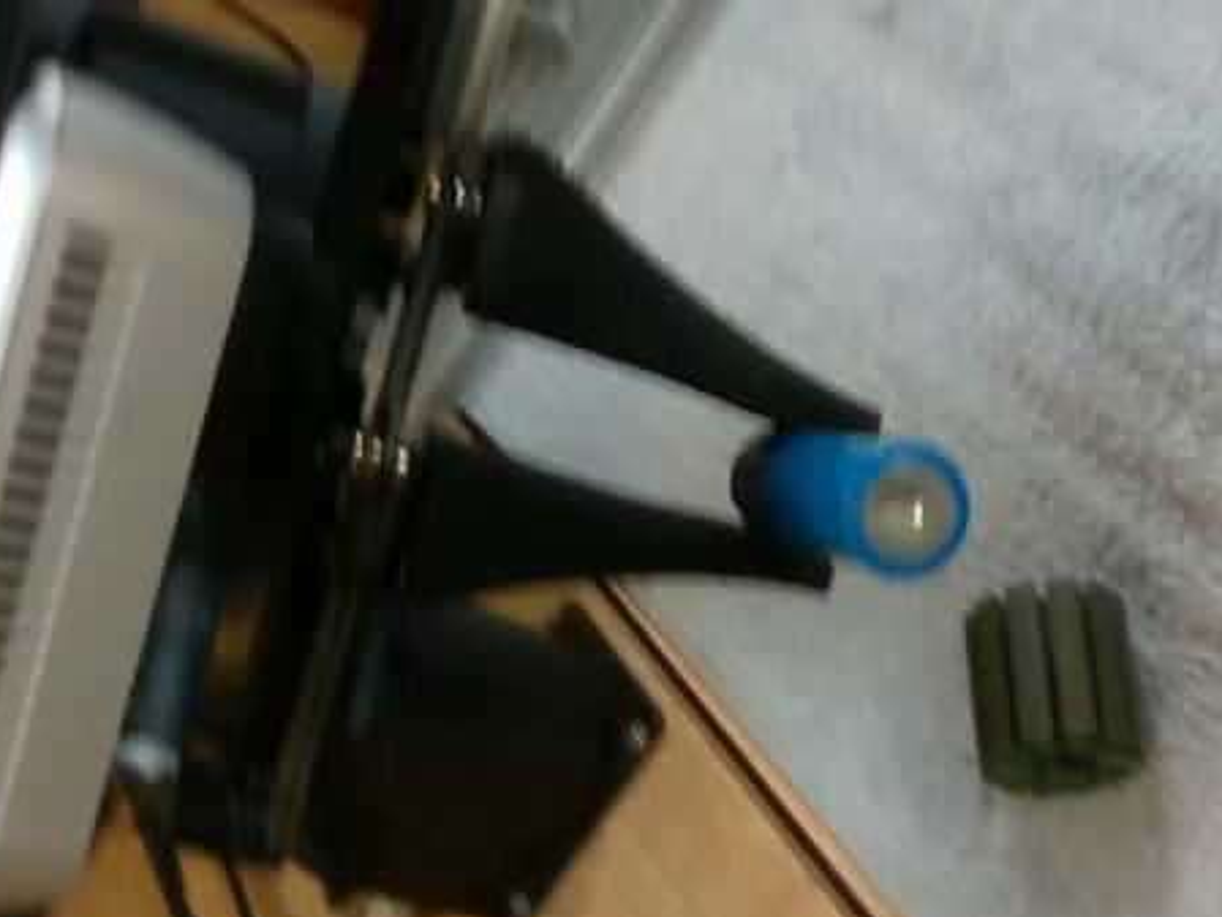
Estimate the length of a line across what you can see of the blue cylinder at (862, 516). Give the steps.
Physical span ~ 1.7 cm
Endpoints: (858, 558), (872, 440)
Apparent span = sqrt((872 - 858)**2 + (558 - 440)**2) = 119 px
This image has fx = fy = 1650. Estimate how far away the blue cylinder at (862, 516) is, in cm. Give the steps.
Depth = focal length * physical span / apparent span = 1650 * 1.7 / 119 = 23.6 cm
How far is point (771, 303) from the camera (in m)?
0.552
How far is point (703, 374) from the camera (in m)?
0.258
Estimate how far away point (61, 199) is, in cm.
16.7
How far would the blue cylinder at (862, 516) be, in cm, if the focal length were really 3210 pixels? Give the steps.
Depth = focal length * physical span / apparent span = 3210 * 1.7 / 119 = 45.9 cm
